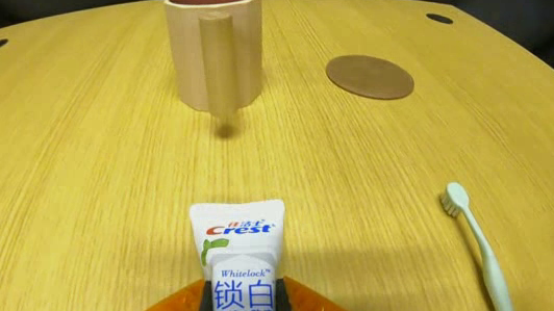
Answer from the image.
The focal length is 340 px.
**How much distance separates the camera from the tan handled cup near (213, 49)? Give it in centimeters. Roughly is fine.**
Its depth is about 21cm.

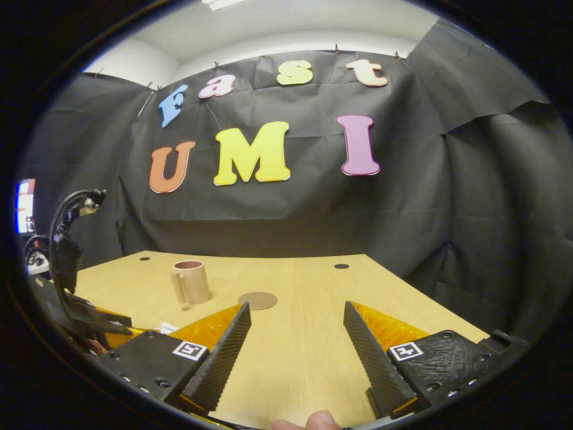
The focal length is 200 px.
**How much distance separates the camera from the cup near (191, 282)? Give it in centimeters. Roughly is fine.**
Its depth is about 38cm.

